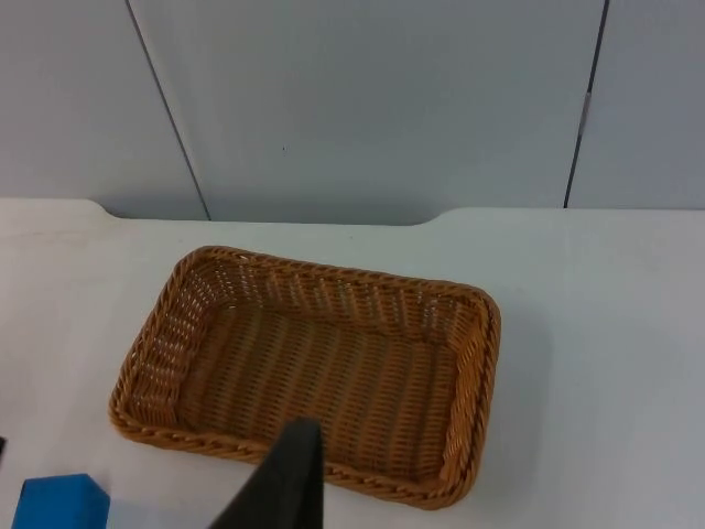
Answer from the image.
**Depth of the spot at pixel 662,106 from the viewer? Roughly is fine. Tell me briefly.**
I'd say 0.60 metres.

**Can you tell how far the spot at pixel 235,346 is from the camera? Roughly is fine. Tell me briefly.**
0.63 metres.

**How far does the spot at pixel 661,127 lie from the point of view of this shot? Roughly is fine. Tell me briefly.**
0.62 metres.

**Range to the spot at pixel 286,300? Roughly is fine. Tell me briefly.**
It's 0.63 metres away.

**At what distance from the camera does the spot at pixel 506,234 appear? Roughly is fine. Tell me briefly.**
The depth is 0.70 metres.

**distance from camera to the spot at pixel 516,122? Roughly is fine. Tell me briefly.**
Roughly 0.64 metres.

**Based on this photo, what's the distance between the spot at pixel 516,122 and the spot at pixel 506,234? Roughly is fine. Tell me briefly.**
Around 0.12 metres.

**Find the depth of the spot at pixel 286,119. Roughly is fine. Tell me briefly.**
Somewhere near 0.67 metres.

